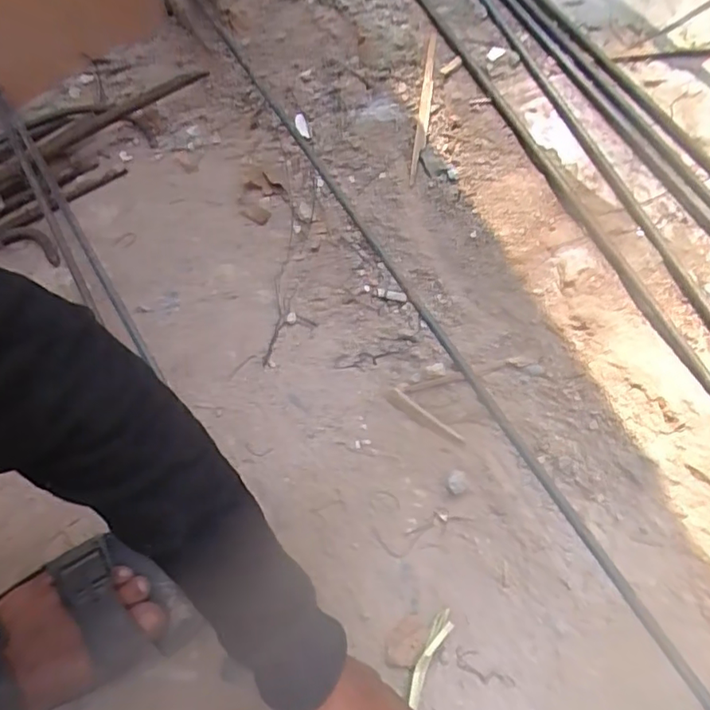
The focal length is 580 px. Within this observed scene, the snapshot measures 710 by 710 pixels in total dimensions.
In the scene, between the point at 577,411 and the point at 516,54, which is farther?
the point at 516,54

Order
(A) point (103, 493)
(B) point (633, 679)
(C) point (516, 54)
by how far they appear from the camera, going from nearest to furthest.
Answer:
(A) point (103, 493), (B) point (633, 679), (C) point (516, 54)

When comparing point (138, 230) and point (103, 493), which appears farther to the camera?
point (138, 230)

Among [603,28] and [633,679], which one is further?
[603,28]

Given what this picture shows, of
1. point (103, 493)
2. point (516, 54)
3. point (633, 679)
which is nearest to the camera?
point (103, 493)

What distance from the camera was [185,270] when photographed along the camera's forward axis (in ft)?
1.963

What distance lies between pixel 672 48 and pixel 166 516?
660 mm

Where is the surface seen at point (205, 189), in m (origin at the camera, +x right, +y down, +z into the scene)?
(-0.163, -0.182, 0.634)

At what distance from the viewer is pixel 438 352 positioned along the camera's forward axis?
55.0 centimetres

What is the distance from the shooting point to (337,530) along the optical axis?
50.4 centimetres

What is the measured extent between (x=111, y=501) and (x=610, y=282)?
43.2 centimetres

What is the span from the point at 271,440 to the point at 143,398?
24.4 centimetres

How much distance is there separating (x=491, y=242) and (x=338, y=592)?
13.51 inches

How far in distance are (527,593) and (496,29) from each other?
21.60 inches

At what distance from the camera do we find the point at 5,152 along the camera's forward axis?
2.110 feet

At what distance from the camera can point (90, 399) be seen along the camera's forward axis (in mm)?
275

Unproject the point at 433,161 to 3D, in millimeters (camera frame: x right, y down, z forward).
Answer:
(79, -194, 580)

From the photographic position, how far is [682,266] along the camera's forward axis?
508 millimetres

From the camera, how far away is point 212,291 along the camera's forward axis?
588 millimetres

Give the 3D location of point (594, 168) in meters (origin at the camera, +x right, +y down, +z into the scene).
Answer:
(0.228, -0.178, 0.551)

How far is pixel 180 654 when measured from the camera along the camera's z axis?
0.466 meters

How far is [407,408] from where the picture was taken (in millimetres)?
537

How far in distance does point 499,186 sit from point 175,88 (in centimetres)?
36.5
